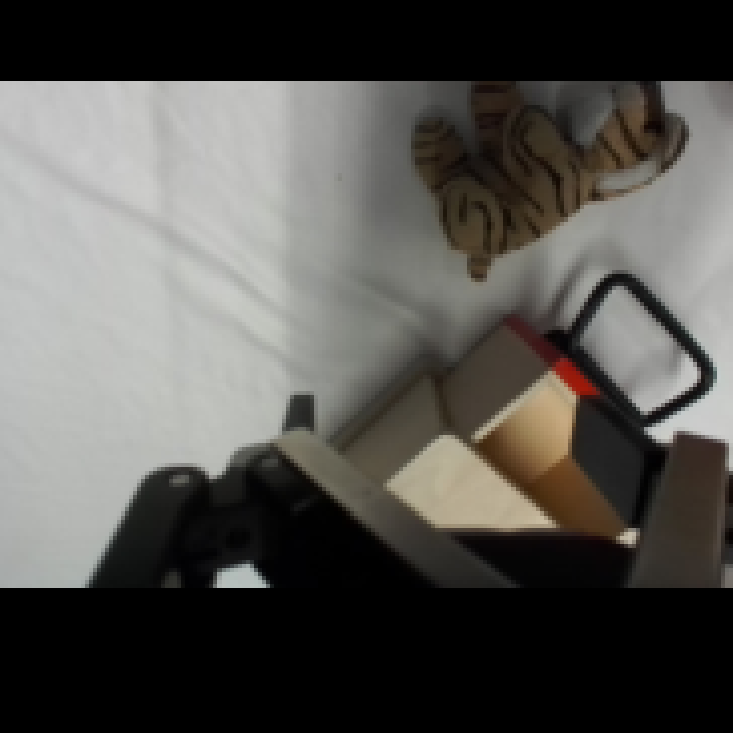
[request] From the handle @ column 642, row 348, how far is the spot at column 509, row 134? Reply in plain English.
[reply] As the crow flies, the handle @ column 642, row 348 to the spot at column 509, row 134 is 19.3 centimetres.
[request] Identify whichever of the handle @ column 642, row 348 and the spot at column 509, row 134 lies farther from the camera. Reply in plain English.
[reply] Between the handle @ column 642, row 348 and the spot at column 509, row 134, the one lying at greater depth is the handle @ column 642, row 348.
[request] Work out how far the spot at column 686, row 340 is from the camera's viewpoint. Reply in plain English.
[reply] Relative to the camera, the spot at column 686, row 340 sits at a depth of 30.5 centimetres.
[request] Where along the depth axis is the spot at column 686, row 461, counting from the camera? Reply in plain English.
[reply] The spot at column 686, row 461 lies at roughly 10.1 centimetres from the camera.
